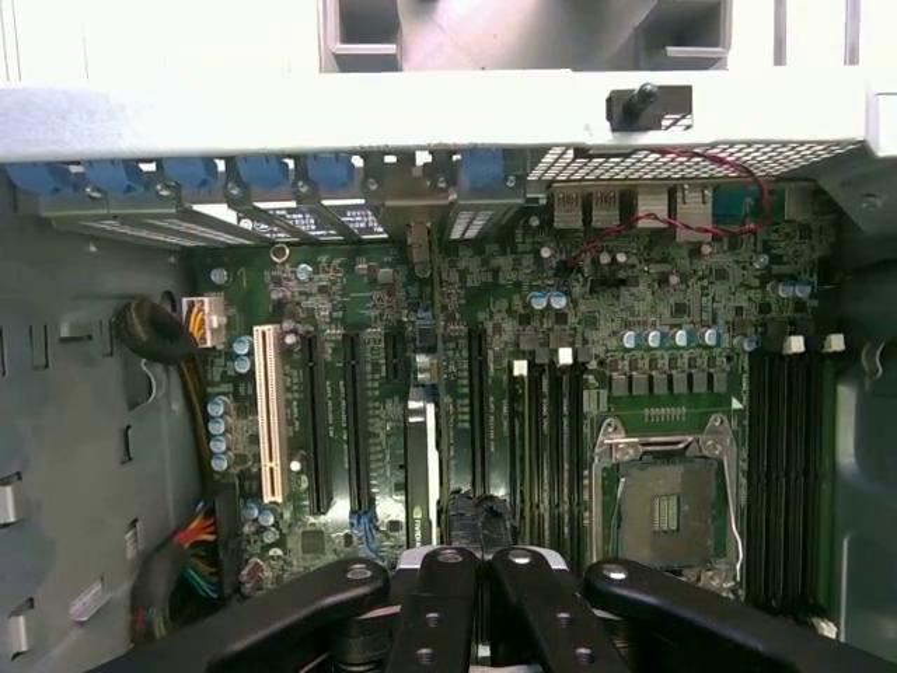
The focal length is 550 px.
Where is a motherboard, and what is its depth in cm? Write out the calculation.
Location: (394, 379)
Edge pixels: (209, 401), (766, 399)
Span in pixels = √((766 - 209)² + (401 - 399)²) = 557 px
True span ≈ 27.8 cm
Depth = focal length × true span / span in pixels = 550 × 27.8 / 557 = 27.5 cm
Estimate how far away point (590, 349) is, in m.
0.278
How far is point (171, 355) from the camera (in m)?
0.217
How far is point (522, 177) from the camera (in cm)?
16.4
